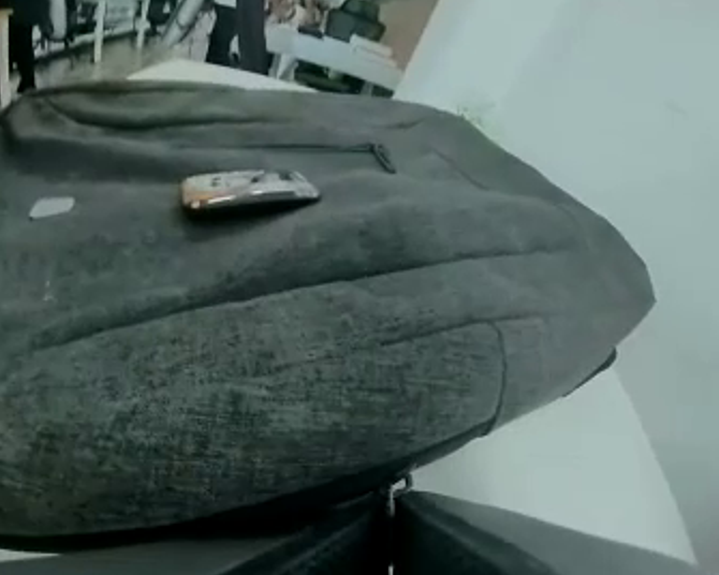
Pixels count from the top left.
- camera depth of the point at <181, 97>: 23.3 centimeters
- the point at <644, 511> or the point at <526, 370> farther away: the point at <644, 511>
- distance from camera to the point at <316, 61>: 140.7 centimeters
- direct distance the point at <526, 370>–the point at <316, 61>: 172.6 centimeters
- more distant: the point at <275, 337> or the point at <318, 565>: the point at <275, 337>
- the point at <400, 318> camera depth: 10.9 centimeters
